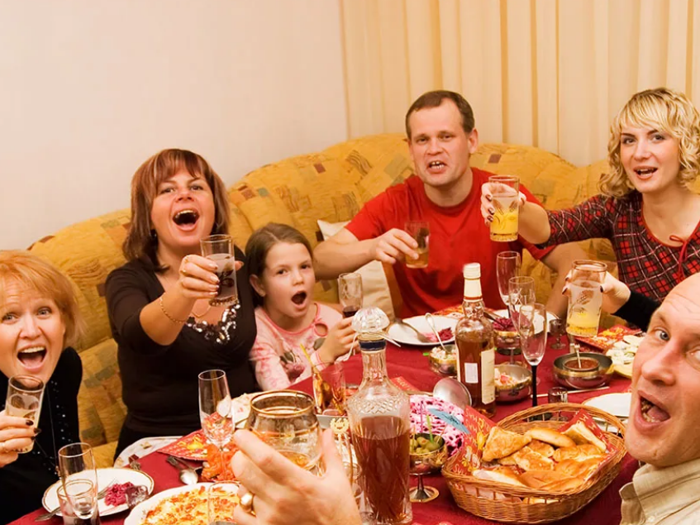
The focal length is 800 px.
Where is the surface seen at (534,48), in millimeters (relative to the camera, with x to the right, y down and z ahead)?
(843, -980, 3690)

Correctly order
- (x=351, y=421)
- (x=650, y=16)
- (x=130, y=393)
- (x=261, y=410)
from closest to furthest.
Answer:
(x=261, y=410) < (x=351, y=421) < (x=130, y=393) < (x=650, y=16)

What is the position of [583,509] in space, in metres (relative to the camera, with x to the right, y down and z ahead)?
(0.43, 0.45, 1.48)

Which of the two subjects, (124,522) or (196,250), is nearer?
(124,522)

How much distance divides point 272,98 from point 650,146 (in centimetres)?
194

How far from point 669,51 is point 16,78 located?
8.35 ft

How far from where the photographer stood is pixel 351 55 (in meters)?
4.24

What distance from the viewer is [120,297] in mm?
2358

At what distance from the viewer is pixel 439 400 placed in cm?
169

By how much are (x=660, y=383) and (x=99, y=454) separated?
1.96 metres

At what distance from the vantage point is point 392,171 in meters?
3.85

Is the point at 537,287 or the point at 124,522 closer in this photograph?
the point at 124,522

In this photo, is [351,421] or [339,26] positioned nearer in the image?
[351,421]

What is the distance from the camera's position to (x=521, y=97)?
3.76 metres

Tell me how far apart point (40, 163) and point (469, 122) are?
5.43 ft

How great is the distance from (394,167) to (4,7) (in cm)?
183

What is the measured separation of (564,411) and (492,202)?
0.84 meters

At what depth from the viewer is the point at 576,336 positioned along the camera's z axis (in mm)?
2242

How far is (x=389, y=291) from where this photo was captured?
11.5ft

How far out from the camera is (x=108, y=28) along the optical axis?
10.5 ft

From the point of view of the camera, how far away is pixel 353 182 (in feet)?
12.8

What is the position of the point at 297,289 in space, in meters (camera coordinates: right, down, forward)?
(-0.18, 0.09, 2.67)

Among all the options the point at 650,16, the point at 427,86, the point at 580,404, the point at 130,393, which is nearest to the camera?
the point at 580,404
